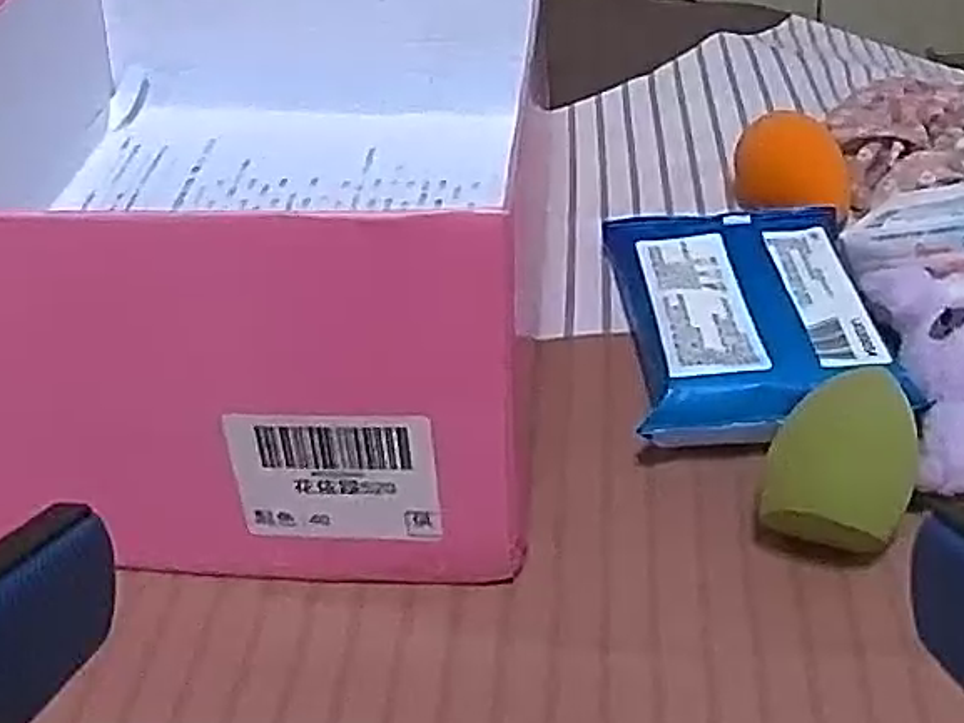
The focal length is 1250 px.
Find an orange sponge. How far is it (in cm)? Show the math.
Pixel: (792, 166)
Edges: (732, 156), (849, 165)
Apparent span = √((849 - 732)² + (165 - 156)²) = 117 px
Actual span ≈ 4.4 cm
Distance from the camera = focal length · actual span / apparent span = 1250 · 4.4 / 117 = 47.0 cm
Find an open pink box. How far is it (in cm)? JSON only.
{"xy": [187, 349], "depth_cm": 27.3}
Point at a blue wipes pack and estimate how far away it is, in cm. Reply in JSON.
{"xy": [747, 324], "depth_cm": 37.0}
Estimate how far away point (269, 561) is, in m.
0.307
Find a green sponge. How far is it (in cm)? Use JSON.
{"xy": [839, 449], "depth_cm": 30.4}
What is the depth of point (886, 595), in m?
0.298
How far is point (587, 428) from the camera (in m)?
0.363
